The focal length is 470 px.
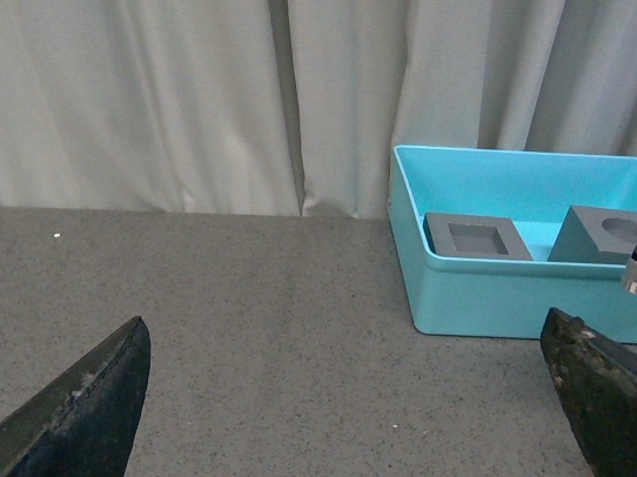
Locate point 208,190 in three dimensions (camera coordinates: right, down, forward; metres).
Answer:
(-0.150, -0.065, 0.633)

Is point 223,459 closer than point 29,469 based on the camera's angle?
No

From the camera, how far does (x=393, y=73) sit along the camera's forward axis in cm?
56.3

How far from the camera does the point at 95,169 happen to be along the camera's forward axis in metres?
0.605

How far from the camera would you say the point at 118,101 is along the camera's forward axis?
55.9 cm

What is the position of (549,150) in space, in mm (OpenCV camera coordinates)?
(306, -116, 636)

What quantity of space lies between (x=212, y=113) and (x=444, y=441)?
1.453 ft

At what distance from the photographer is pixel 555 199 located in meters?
0.649

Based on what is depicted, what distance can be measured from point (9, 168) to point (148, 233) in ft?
0.705

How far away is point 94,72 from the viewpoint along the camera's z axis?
53.5 centimetres

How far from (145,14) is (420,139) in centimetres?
35.5

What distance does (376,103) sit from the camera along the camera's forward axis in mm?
581

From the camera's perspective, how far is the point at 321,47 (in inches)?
20.16

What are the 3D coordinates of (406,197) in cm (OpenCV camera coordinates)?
(9.4, -4.4, 51.4)

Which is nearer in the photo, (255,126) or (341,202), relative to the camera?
(255,126)

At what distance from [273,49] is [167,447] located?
1.379 ft

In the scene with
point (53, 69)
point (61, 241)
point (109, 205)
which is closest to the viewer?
point (53, 69)

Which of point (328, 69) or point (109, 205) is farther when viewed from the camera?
point (109, 205)

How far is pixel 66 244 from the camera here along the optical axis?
56.6 centimetres

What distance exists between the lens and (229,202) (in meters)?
0.644

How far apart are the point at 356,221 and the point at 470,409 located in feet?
1.012

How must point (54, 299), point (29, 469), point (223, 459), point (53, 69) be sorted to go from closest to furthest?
point (29, 469) → point (223, 459) → point (54, 299) → point (53, 69)

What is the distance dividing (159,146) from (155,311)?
0.766 feet
